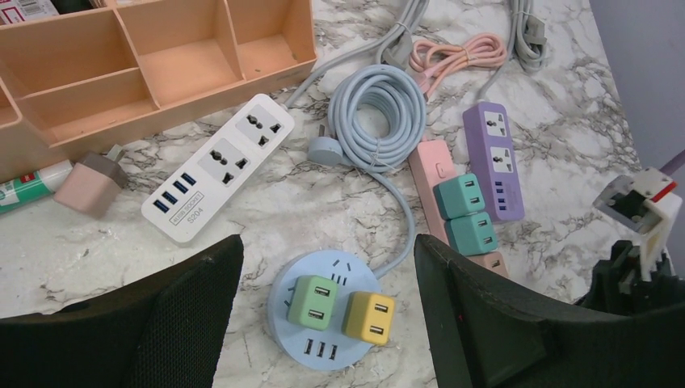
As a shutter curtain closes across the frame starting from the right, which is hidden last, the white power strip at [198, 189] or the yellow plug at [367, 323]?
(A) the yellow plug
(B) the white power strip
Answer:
(B) the white power strip
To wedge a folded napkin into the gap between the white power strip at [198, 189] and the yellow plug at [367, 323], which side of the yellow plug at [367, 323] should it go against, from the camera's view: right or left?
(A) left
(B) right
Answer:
(A) left
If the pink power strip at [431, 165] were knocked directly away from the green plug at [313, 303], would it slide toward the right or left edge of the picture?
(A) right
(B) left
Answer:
(A) right
